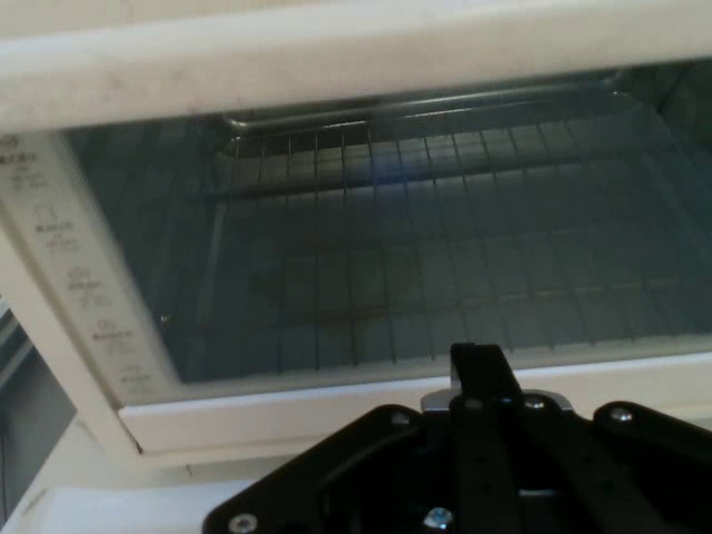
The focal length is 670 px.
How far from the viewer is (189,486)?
0.420 meters

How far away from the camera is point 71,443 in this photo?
0.451m

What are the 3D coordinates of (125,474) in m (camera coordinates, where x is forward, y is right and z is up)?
(0.430, -0.146, -0.132)

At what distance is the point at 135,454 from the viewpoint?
36.5cm

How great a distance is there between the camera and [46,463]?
1.447 feet

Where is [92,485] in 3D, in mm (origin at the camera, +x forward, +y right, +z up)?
(426, -166, -138)

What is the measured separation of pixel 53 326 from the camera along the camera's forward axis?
30.0 centimetres

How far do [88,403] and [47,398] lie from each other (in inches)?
6.27

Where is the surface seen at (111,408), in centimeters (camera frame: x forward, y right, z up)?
(34.4, -12.4, -7.2)

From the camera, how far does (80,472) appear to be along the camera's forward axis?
17.08 inches

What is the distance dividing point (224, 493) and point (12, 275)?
0.659 feet

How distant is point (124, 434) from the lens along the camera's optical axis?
354mm

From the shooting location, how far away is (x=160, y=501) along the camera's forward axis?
0.414 m

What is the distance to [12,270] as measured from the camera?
0.910 ft
